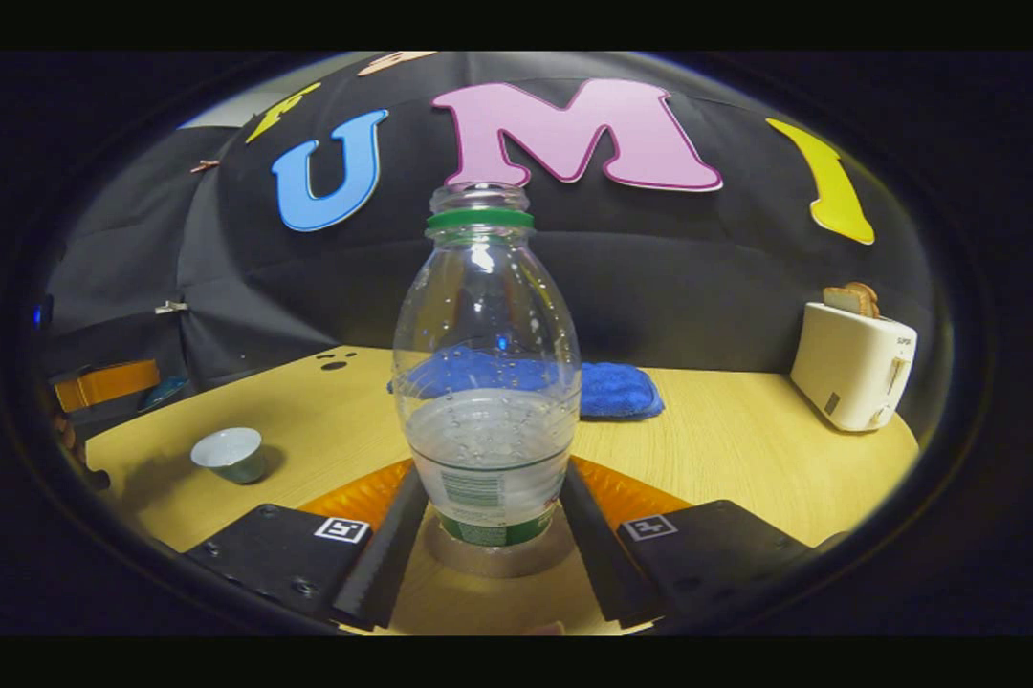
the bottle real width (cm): 6.2
